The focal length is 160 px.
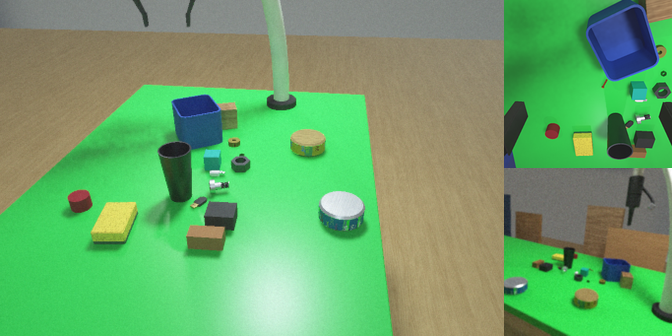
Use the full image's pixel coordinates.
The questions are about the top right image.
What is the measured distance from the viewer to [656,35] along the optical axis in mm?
353

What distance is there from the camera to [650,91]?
1.449ft

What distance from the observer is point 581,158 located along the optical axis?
0.62 m

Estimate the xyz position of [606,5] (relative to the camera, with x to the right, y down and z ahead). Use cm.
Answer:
(3.9, -16.4, 32.3)

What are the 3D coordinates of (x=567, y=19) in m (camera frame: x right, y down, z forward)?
(-0.045, -0.142, 0.342)

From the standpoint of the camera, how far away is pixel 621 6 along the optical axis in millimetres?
270

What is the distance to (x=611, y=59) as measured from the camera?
38.9cm

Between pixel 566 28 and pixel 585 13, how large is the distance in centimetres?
5.2

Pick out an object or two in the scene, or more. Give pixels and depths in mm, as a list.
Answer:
- block (660, 4): 265 mm
- nut (663, 74): 407 mm
- cup (618, 137): 406 mm
- bin (622, 40): 360 mm
- cube (638, 90): 398 mm
- bolt (604, 83): 426 mm

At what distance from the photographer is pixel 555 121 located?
0.52m

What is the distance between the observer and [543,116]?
511 millimetres

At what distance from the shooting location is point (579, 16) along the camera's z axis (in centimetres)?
33.8
